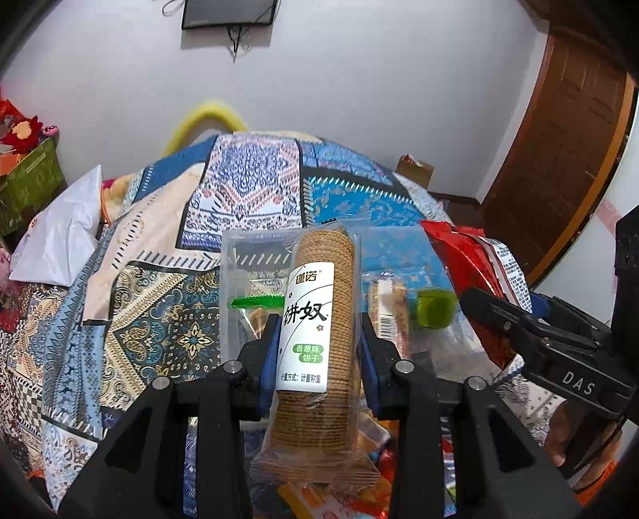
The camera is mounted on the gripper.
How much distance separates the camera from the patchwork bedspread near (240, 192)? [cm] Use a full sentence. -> The z-distance from the camera to the patchwork bedspread near (240, 192) is 34.1 cm.
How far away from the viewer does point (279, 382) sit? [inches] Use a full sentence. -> From the viewpoint of this photo, point (279, 382) is 3.4 in away.
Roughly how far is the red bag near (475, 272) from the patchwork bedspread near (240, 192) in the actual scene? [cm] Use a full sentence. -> The distance of the red bag near (475, 272) from the patchwork bedspread near (240, 192) is about 31.9 cm.
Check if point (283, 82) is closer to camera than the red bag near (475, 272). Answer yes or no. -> No.
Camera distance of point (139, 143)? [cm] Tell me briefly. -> Point (139, 143) appears at a camera distance of 89.6 cm.
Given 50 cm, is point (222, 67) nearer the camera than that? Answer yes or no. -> No.
